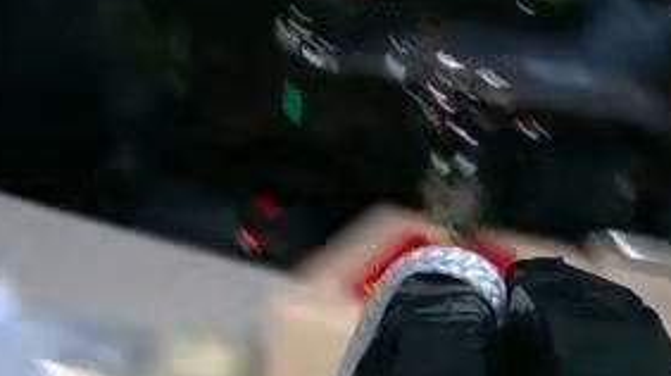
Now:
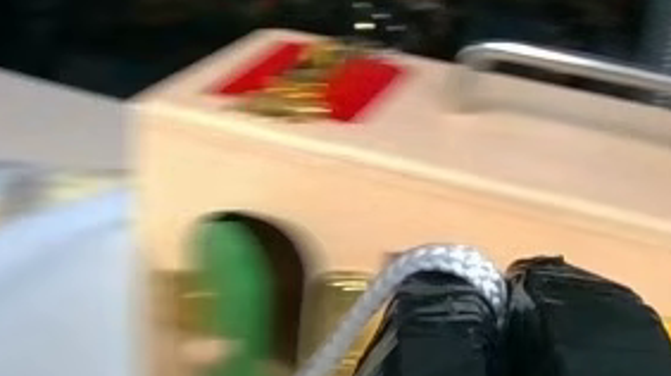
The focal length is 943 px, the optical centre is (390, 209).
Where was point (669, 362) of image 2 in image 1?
on the gripper
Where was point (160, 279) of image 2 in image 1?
out of view
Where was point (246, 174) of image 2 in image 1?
hidden
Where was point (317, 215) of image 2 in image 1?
out of view
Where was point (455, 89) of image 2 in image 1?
hidden
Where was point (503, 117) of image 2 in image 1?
hidden
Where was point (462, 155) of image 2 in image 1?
hidden
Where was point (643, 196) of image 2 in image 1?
out of view
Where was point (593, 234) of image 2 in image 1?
out of view
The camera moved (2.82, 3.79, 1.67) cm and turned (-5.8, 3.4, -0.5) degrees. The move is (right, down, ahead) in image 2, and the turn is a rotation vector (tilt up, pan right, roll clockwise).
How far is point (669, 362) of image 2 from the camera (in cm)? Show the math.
Same point in image 1: it moves with the camera, so can't triangulate
Depth by eye: about 7.2 cm
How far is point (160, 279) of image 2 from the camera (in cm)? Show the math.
Same point in image 1: out of view, so can't triangulate
Depth by eye: about 33.4 cm
